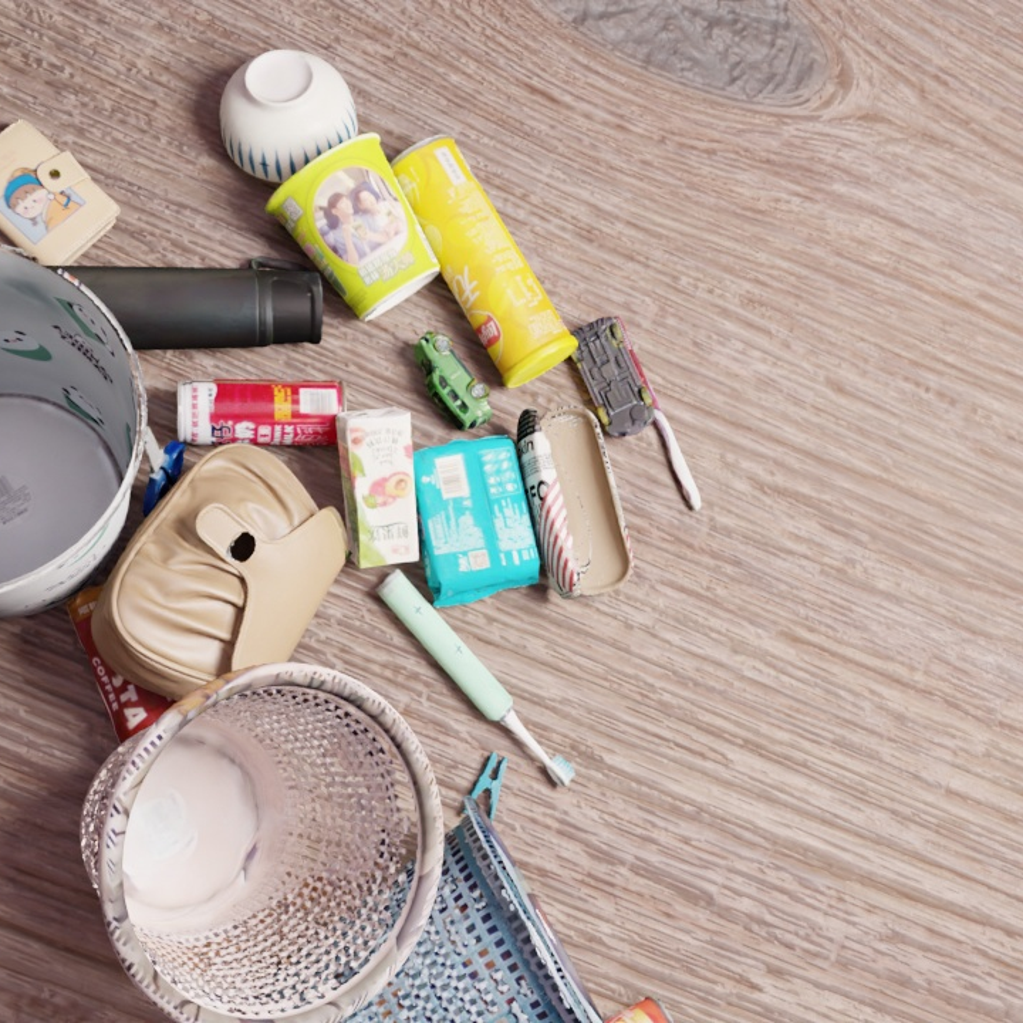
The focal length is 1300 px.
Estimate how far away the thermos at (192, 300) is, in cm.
105.6
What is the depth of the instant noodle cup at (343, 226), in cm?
107.8
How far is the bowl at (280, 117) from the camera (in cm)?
109.1
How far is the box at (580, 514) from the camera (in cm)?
108.3
